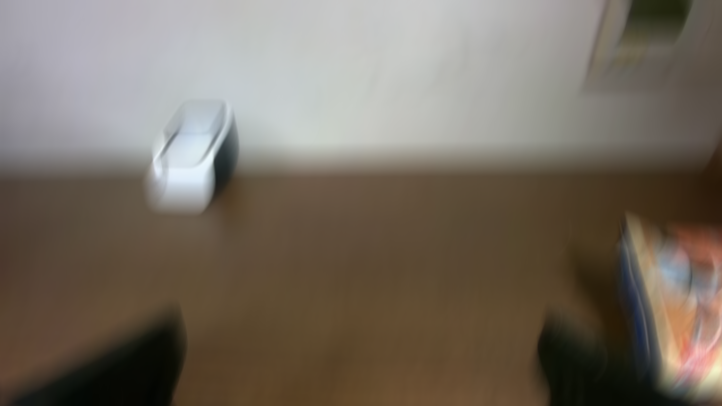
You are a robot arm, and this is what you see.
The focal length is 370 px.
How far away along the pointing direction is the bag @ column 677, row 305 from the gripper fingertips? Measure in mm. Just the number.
137
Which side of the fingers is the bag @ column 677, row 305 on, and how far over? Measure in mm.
right by 230
